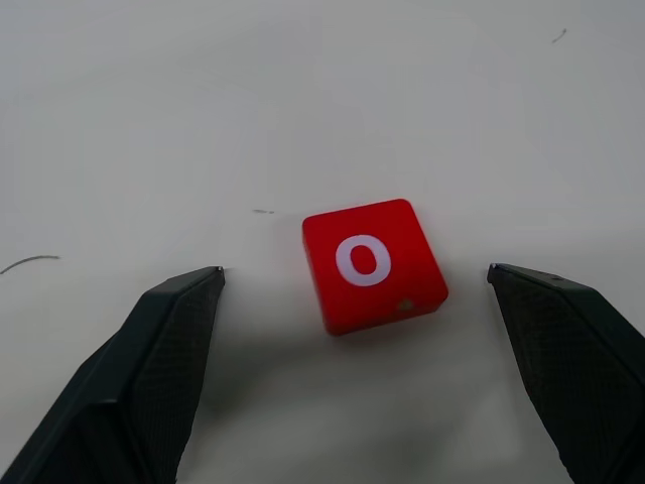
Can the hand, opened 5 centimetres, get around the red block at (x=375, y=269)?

yes

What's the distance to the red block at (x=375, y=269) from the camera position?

10.3 centimetres

